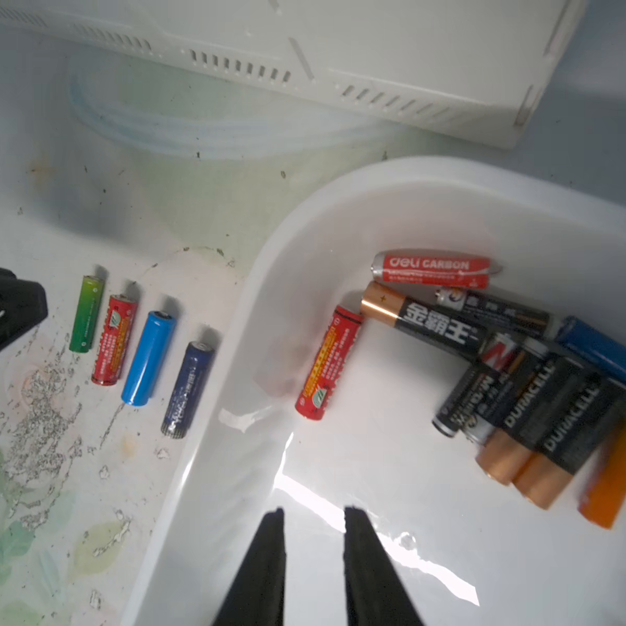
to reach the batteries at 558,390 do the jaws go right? Yes
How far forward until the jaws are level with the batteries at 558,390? About 1.5 inches along the axis.
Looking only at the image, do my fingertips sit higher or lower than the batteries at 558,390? In the image, the fingertips appear lower than the batteries at 558,390.
